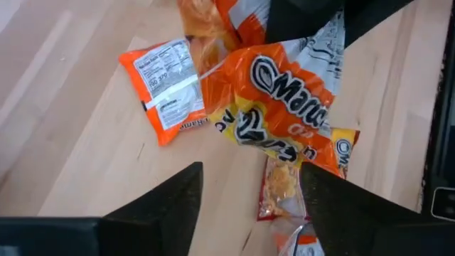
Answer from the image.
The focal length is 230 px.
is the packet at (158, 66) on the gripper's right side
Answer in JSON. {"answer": false}
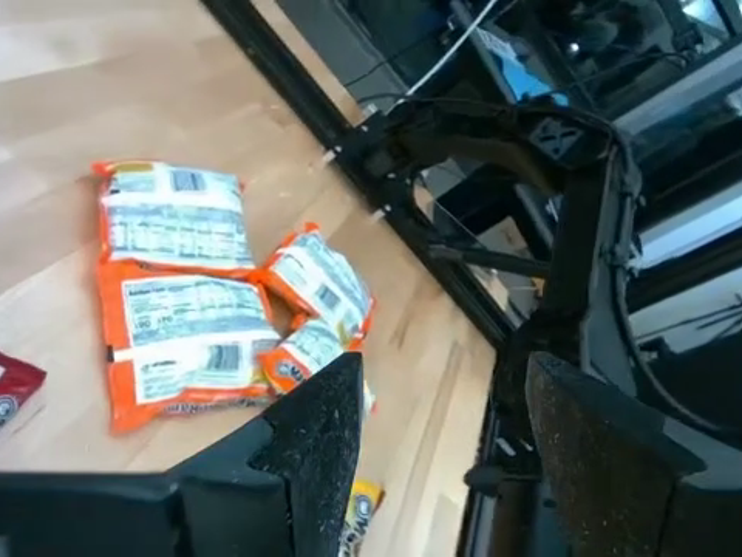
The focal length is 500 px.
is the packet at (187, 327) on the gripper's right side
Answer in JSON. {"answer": false}
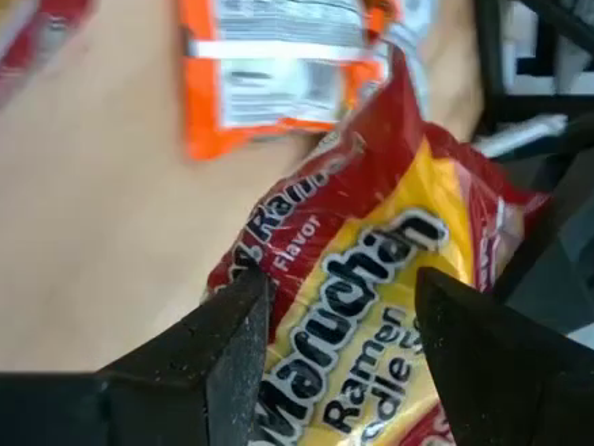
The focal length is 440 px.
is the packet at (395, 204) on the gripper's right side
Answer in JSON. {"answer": true}
